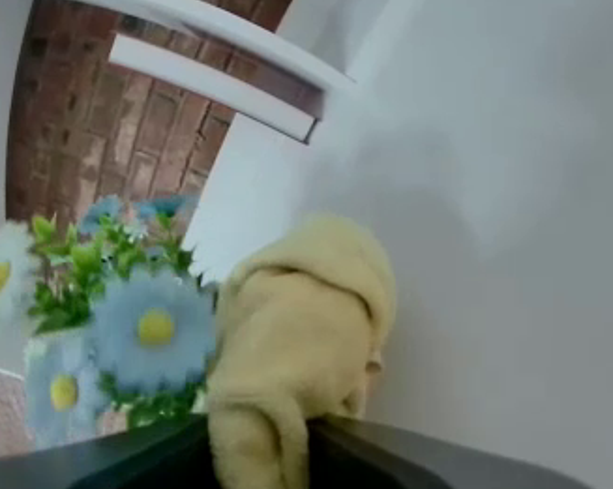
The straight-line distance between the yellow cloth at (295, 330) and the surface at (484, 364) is 0.091 metres.
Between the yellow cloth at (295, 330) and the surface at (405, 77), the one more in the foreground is the yellow cloth at (295, 330).
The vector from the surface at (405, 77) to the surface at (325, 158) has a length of 0.108 metres.
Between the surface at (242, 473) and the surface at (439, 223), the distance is 0.154 metres.
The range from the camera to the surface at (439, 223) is 0.159 metres.
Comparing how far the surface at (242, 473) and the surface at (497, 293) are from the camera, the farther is the surface at (497, 293).
